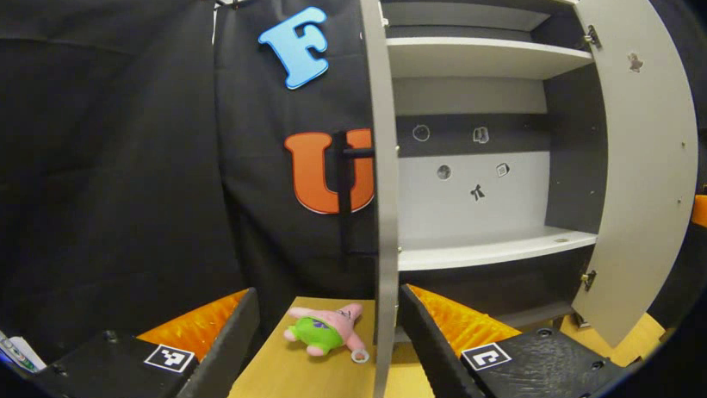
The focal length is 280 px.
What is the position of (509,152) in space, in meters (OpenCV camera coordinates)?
(0.416, -0.130, 0.639)

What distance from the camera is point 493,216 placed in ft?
2.25

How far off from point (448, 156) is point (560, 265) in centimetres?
49.6

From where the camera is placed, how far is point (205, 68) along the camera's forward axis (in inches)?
29.76

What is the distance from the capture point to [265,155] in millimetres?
877

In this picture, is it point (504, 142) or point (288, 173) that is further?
point (288, 173)

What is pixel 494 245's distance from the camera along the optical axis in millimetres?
553

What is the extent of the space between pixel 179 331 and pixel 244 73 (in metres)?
0.96

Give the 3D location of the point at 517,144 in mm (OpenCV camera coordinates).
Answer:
(443, -153, 630)

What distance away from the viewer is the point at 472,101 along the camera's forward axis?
2.021ft

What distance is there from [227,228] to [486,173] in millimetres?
884

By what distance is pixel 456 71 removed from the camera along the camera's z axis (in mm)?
544

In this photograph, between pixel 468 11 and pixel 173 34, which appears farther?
pixel 173 34

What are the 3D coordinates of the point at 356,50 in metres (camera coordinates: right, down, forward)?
(0.016, -0.537, 0.764)

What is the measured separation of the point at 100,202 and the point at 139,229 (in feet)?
0.49

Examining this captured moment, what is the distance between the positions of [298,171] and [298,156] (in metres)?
0.06

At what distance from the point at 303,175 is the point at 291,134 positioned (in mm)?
156

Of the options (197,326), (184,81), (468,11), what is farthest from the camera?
(184,81)

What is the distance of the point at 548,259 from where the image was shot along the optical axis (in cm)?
60.6

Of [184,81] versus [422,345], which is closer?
[422,345]

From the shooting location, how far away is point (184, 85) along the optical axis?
68.4cm

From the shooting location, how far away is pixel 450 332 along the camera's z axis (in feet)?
0.33

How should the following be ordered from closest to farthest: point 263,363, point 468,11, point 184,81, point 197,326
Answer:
point 197,326 → point 468,11 → point 263,363 → point 184,81
